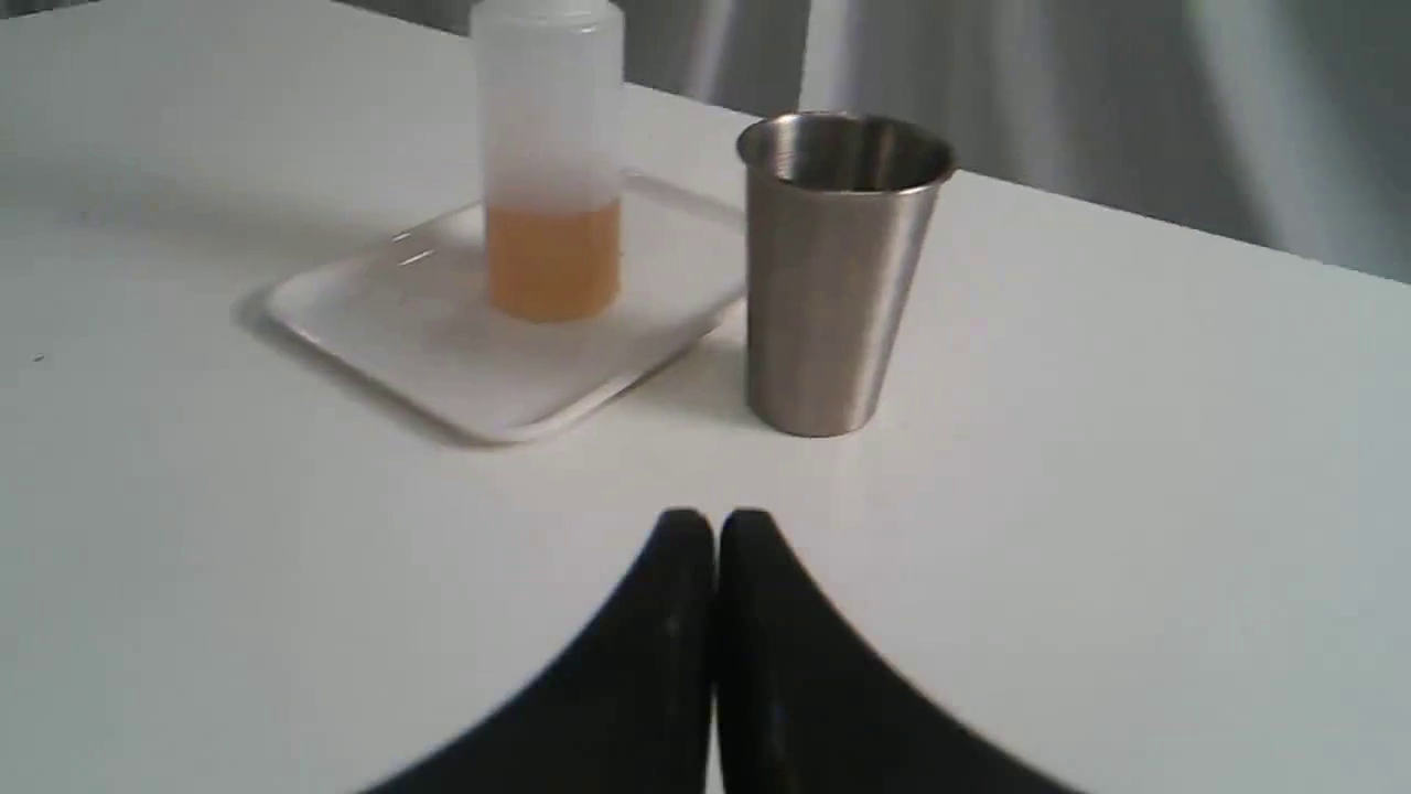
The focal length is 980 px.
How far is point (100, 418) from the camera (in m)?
0.410
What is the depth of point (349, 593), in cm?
34.2
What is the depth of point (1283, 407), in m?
0.505
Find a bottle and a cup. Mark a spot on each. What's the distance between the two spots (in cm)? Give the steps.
Bottle: at (546, 40), depth ≈ 44.3 cm
Cup: at (844, 172), depth ≈ 43.8 cm
Difference in the image plane ≈ 14.6 cm
Depth difference = 44.3 − 43.8 = 0.5 cm
Distance = √(difference in the image plane² + depth difference²) = √(14.6² + 0.5²) = 14.6 cm
